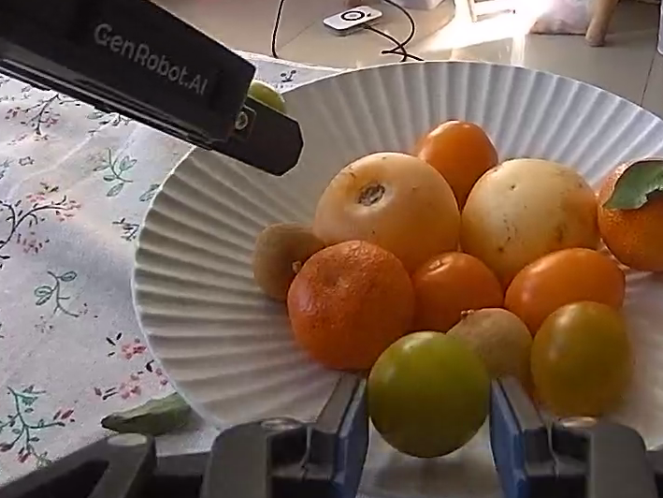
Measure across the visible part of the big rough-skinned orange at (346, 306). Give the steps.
True size ≈ 3.8 cm
Opposite edges: (301, 350), (396, 258)
Size in pixels = √((396 - 301)² + (350 - 258)²) = 132 px
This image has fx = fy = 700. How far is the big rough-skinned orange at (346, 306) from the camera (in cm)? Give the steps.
Depth = focal length · true size / size in pixels = 700 · 3.8 / 132 = 20.2 cm
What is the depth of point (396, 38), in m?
1.120
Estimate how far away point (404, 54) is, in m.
1.078
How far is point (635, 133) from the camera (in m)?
0.272
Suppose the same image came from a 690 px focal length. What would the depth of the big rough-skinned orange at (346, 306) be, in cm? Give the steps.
Depth = focal length · true size / size in pixels = 690 · 3.8 / 132 = 19.9 cm
